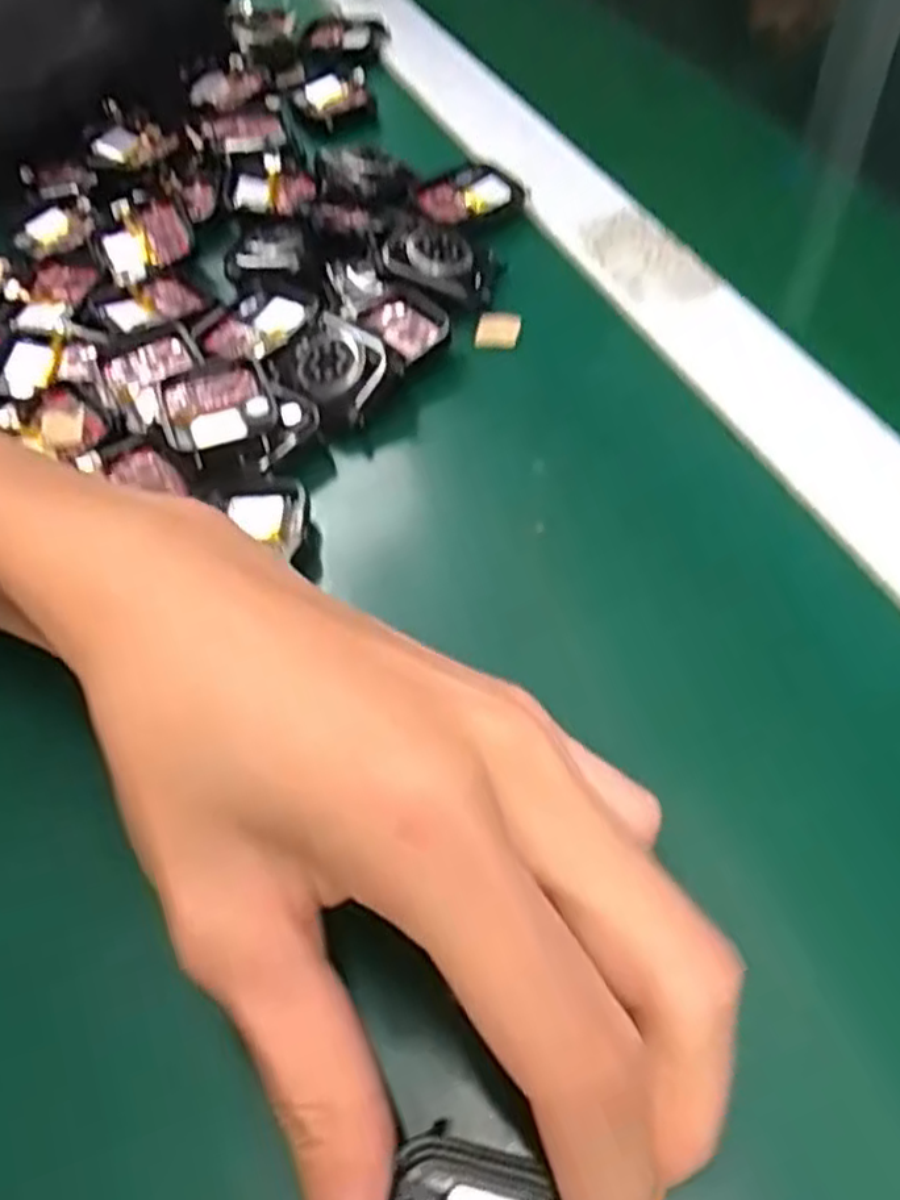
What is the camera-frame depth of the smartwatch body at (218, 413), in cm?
29.3
